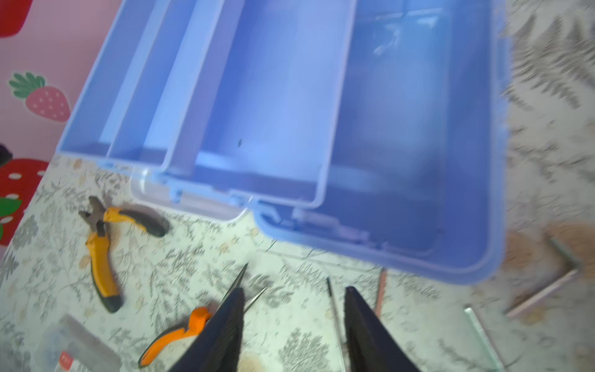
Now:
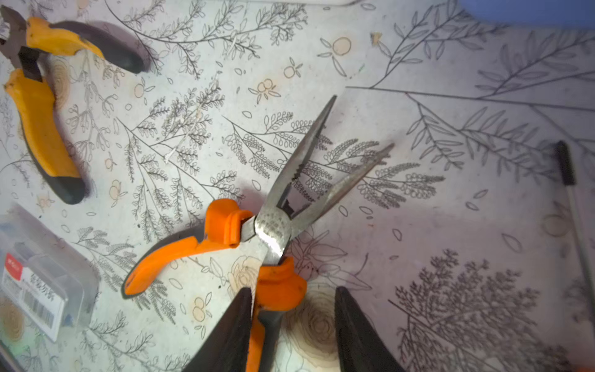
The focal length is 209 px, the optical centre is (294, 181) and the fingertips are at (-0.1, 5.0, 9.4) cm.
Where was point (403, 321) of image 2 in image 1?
[281, 368]
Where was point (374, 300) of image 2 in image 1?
[269, 358]
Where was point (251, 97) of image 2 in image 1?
[217, 252]
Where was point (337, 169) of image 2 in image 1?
[253, 289]
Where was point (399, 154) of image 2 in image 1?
[277, 282]
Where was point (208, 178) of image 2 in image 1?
[194, 294]
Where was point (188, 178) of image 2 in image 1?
[183, 294]
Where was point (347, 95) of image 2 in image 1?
[256, 254]
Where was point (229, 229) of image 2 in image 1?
[199, 325]
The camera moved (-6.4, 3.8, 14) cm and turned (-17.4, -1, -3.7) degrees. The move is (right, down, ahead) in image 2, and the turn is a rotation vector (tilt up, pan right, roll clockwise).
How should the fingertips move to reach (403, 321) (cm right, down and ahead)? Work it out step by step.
Same point in image 1: (281, 368)
Lens distortion: small
Corrected for the turn = (281, 368) rotated by (17.4, 1, 3.7) degrees = (279, 275)
Disparity in x = 279 - 403 = -124 px
Pixels from centre = 279 - 294 = -15 px
Depth = (focal length * move right - pixels from centre * move ahead) / disparity = (209 * (-6.4) - (-15) * 14) / (-124) = (-1337.6 - (-210)) / (-124) = -1127.6 / (-124) = 9.1 cm
Right of the camera: about 4.8 cm
Down from the camera: about 5.8 cm
From the fingertips = (right, down, depth) - fingertips = (4.8, 5.8, 9.1) - (-0.1, 5.0, 9.4) = (4.9, 0.8, -0.3) cm
If I closed now, would that point be between the fingertips? maybe
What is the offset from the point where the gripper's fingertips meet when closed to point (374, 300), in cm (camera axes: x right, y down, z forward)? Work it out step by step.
Same point in image 1: (269, 358)
Lens distortion: small
Corrected for the turn = (269, 358) rotated by (17.4, 1, 3.7) degrees = (269, 268)
Disparity in x = 269 - 374 = -105 px
Pixels from centre = 269 - 294 = -25 px
Depth = (focal length * move right - pixels from centre * move ahead) / disparity = (209 * (-6.4) - (-25) * 14) / (-105) = (-1337.6 - (-350)) / (-105) = -987.6 / (-105) = 9.4 cm
Right of the camera: about 3.6 cm
Down from the camera: about 5.1 cm
From the fingertips = (right, down, depth) - fingertips = (3.6, 5.1, 9.4) - (-0.1, 5.0, 9.4) = (3.7, 0.1, 0.0) cm
If I closed now, would that point be between the fingertips? maybe
